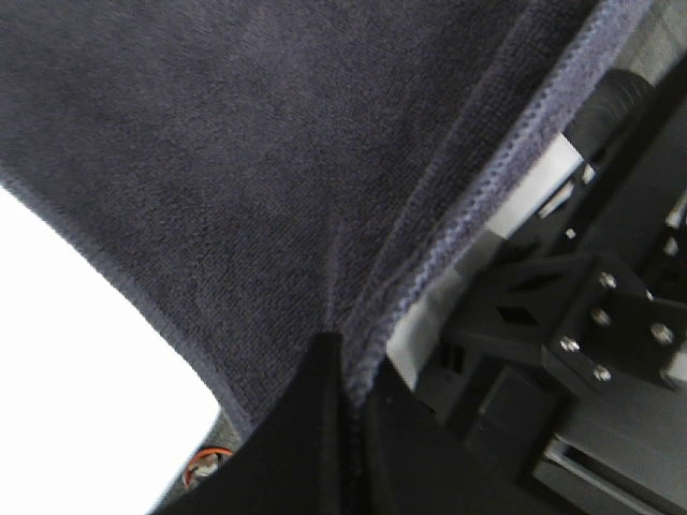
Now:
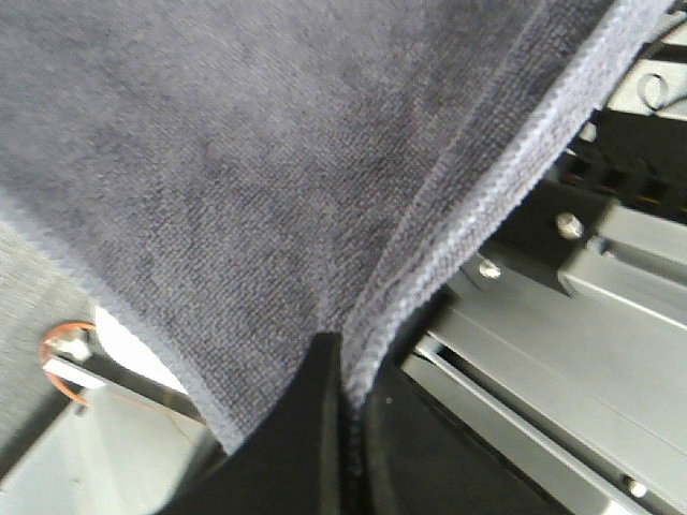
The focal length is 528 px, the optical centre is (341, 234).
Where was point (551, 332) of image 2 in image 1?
[664, 424]
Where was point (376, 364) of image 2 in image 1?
on the gripper
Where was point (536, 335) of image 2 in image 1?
[652, 429]
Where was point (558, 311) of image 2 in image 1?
[667, 406]
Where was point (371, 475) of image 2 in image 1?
on the gripper
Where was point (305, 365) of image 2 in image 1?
on the gripper
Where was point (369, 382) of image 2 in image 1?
on the gripper
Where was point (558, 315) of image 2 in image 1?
[668, 410]
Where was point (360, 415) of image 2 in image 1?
on the gripper
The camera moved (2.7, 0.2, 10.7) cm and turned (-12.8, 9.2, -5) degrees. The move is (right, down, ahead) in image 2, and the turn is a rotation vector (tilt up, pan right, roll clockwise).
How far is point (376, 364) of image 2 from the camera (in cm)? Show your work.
In image 1: it moves with the camera, so can't triangulate
Depth ≈ 10.0 cm
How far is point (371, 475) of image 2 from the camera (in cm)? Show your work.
In image 1: it moves with the camera, so can't triangulate
Depth ≈ 6.9 cm
